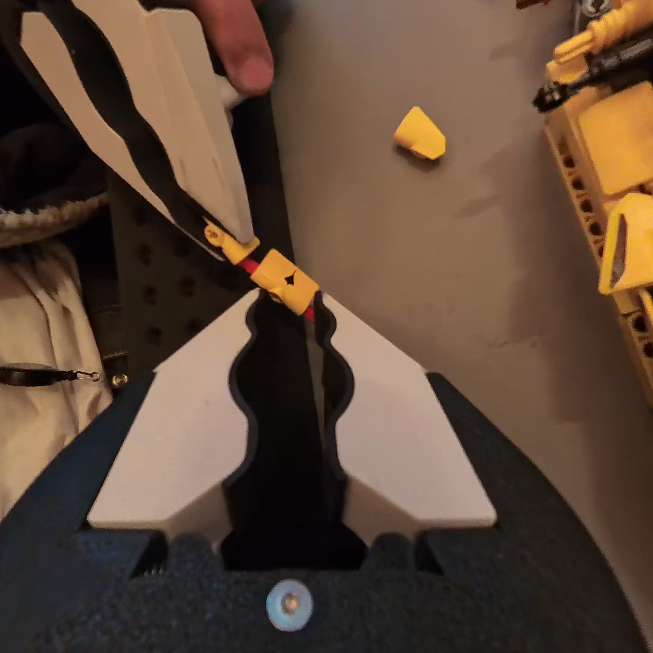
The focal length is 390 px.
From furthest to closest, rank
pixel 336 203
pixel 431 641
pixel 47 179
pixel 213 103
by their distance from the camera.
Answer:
1. pixel 47 179
2. pixel 336 203
3. pixel 213 103
4. pixel 431 641

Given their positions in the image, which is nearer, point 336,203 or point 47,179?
point 336,203

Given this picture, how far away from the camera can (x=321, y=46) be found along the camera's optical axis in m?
0.183

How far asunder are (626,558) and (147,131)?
0.700 ft

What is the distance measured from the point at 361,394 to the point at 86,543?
0.191 ft

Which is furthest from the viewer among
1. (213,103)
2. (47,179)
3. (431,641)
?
(47,179)

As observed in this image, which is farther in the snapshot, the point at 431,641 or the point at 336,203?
the point at 336,203

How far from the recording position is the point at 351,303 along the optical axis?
0.176 meters

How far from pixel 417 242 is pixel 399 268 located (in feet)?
0.040

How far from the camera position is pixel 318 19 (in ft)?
0.602

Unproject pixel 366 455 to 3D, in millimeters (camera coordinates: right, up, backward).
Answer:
(7, -25, -74)

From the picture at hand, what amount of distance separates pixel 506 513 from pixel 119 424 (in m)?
0.074

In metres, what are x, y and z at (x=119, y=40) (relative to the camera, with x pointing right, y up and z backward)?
(-0.058, 0.079, -0.106)

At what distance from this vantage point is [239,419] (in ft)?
0.262

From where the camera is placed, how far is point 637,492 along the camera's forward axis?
5.24 inches

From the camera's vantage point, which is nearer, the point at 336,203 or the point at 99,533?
the point at 99,533

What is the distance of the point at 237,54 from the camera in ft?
0.397

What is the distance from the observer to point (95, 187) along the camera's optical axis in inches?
10.33

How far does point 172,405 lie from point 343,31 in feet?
0.593

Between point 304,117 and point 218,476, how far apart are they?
173 mm

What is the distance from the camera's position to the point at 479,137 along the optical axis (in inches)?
6.07

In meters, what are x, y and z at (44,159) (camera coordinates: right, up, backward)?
(-0.190, 0.112, -0.249)

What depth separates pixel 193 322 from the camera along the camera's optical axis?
0.186 m
